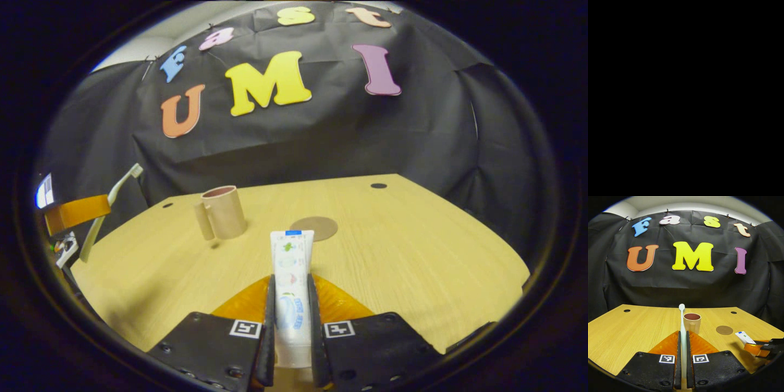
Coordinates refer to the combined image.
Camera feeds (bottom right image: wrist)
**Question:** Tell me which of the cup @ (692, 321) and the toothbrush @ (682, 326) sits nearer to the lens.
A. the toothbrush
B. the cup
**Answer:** A

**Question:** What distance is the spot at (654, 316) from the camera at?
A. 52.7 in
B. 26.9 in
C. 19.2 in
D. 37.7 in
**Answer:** C

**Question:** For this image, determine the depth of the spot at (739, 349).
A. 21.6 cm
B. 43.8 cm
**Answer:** A

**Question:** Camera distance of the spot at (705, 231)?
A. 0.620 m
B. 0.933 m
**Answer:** A

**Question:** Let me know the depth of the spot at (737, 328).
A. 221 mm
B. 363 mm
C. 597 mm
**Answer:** B

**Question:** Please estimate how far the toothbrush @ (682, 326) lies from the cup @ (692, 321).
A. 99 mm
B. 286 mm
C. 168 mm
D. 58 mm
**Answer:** C

